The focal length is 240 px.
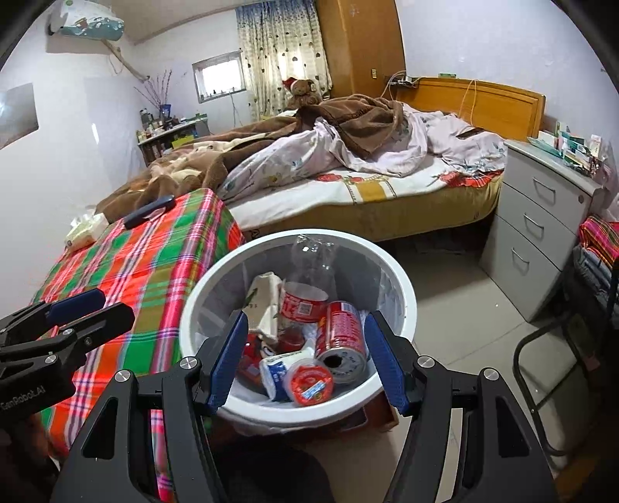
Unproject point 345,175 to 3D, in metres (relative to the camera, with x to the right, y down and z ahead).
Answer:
(0.144, -0.279, 0.777)

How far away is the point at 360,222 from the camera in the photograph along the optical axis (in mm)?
684

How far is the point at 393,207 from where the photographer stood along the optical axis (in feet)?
2.193

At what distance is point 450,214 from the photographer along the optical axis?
0.696 meters

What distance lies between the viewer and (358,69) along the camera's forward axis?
1499mm

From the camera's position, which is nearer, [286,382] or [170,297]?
[286,382]

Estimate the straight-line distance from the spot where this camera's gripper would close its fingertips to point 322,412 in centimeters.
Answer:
7.1

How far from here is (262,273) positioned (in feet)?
1.063

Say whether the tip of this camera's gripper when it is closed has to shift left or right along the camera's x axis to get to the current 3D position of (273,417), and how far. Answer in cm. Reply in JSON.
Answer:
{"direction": "left", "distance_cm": 2.2}

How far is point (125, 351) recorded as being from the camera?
0.653 feet

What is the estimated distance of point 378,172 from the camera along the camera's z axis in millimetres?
764

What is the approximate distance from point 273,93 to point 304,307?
2.644m

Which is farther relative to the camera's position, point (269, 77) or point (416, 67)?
point (269, 77)

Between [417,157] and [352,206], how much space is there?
390 mm

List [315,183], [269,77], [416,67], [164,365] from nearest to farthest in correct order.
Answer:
[164,365], [315,183], [416,67], [269,77]

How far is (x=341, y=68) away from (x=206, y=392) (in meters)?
2.427

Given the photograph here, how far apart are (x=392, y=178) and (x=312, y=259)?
0.552 meters

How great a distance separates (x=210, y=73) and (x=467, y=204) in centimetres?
280.4

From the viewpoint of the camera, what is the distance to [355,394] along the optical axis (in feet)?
0.477

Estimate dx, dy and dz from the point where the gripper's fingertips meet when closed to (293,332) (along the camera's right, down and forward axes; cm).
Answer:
(-1.2, 5.5, 14.8)

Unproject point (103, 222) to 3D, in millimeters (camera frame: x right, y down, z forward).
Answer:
(-574, -99, 500)

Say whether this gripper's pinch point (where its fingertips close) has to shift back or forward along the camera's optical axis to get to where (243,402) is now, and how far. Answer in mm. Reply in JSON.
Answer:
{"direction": "forward", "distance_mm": 21}

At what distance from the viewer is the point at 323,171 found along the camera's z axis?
0.815 m

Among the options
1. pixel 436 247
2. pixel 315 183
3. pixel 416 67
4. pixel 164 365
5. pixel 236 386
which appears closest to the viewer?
pixel 164 365

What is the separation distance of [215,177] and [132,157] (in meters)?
1.955

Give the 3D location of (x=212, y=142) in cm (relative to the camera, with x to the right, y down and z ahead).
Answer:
(-61.1, -77.6, 140.0)

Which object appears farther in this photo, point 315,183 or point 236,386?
point 315,183
